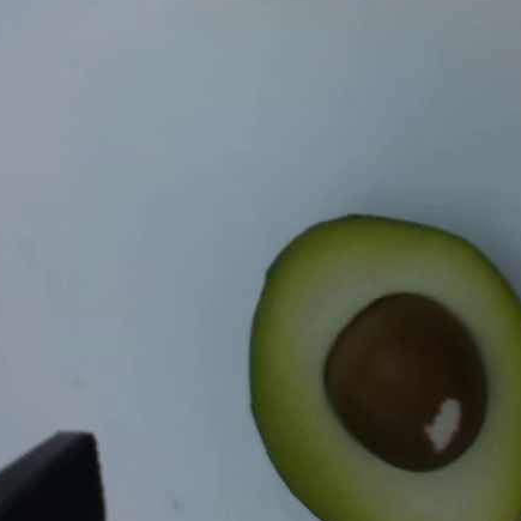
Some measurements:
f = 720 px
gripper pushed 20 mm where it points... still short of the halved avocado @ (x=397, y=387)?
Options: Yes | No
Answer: Yes
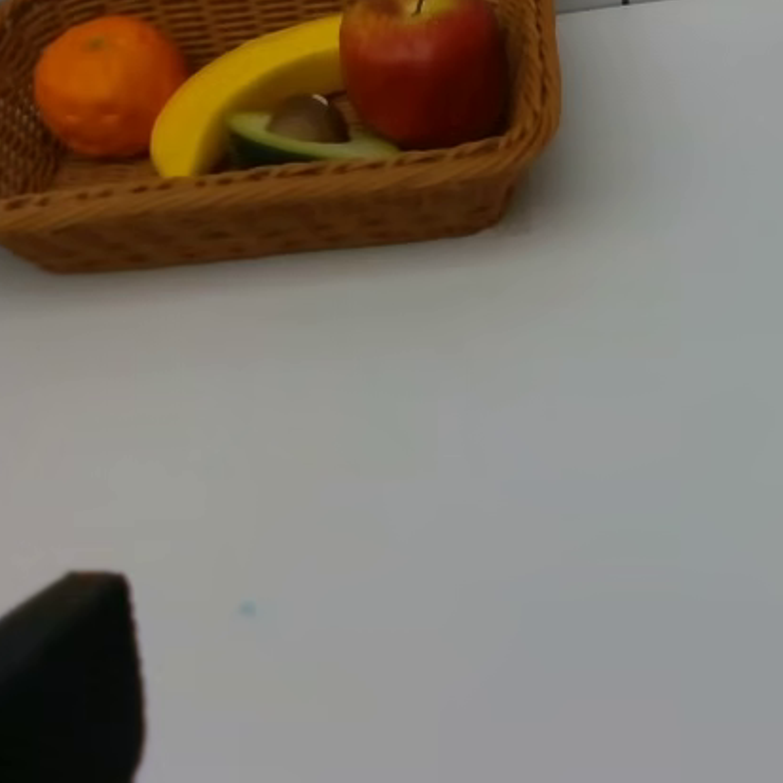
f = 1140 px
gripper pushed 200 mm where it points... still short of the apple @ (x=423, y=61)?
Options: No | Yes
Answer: Yes
